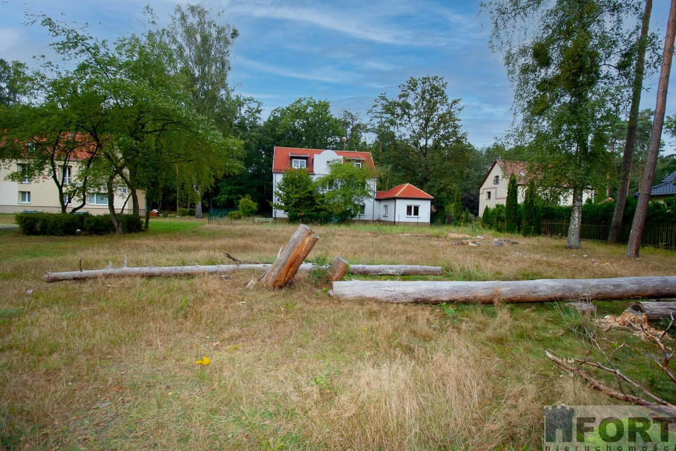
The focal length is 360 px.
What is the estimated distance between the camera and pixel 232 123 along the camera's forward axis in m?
37.5

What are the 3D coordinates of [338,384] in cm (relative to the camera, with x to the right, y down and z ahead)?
(0, 145, 327)

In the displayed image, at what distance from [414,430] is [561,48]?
17379mm

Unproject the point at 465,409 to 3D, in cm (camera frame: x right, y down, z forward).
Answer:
(102, 148, 288)

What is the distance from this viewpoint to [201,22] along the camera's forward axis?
1200 inches

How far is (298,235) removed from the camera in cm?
695

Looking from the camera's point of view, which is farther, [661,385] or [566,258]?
[566,258]

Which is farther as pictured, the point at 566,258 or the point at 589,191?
the point at 589,191

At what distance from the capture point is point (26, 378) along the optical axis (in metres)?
3.30

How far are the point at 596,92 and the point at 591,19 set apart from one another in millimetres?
3034

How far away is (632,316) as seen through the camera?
17.1 feet

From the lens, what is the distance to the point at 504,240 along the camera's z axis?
18.4 metres

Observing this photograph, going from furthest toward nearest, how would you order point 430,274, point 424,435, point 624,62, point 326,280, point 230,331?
point 624,62
point 430,274
point 326,280
point 230,331
point 424,435

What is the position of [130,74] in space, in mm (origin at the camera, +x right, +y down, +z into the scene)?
(-9368, -6821, 16203)

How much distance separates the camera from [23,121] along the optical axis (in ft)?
48.7

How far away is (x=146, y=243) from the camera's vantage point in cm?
1377

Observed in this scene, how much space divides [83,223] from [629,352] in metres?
20.2

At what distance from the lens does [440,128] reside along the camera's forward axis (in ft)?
130

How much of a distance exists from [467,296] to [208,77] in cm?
3152

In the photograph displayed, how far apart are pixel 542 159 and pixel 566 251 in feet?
12.4

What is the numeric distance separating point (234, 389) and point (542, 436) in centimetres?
250

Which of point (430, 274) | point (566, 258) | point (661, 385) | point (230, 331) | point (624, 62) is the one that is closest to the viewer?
point (661, 385)

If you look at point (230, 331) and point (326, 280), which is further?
point (326, 280)
